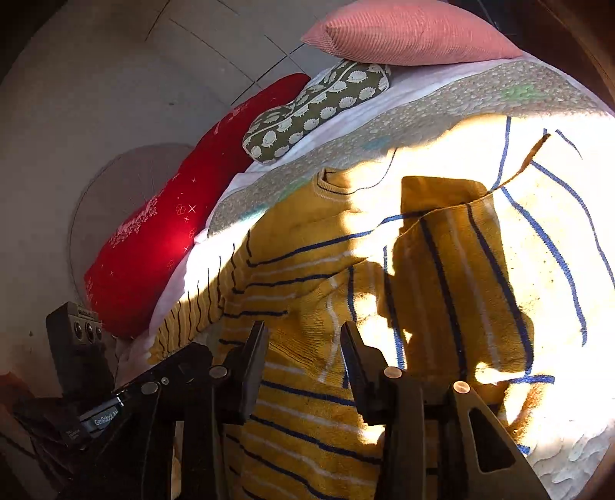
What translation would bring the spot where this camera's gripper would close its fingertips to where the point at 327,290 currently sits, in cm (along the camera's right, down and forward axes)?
(2.1, -1.3, 8.6)

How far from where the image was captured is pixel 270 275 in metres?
0.297

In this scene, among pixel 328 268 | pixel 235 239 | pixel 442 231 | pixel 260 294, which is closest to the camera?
pixel 442 231

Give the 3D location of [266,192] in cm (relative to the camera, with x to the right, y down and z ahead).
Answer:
(-7.9, -15.2, 48.0)

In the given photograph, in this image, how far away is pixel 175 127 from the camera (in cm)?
150.4

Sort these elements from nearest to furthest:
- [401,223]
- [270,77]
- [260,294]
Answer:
[401,223]
[260,294]
[270,77]

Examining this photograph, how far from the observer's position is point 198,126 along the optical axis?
166.8 centimetres

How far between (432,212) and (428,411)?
0.522 ft

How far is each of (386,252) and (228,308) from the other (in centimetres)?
24.8

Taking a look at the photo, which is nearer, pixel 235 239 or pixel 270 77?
pixel 235 239

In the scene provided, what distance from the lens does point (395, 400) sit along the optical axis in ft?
0.206

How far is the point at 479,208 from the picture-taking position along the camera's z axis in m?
0.146

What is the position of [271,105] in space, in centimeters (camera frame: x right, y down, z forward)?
(-13.3, -66.1, 81.4)

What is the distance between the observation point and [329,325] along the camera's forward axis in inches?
7.55

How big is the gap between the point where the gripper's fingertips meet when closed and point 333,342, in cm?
6.2

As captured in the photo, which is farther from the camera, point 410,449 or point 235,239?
point 235,239

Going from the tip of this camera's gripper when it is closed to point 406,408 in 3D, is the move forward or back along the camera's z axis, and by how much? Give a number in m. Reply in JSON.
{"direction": "back", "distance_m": 0.072}

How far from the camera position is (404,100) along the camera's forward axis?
1.095ft

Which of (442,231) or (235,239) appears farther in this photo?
(235,239)

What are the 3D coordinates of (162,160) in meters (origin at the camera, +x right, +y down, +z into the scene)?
(-1.054, -0.771, 1.408)

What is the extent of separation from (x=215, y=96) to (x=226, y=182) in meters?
1.880

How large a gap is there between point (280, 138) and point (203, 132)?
5.454 feet

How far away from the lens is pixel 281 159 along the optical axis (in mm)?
545

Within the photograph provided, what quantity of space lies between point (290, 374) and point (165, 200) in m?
0.658

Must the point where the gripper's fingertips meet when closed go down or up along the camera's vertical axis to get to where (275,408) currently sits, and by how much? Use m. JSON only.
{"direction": "down", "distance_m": 0.089}

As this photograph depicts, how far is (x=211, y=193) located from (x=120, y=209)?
1.035 m

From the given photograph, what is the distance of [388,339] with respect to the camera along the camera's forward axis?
0.505 feet
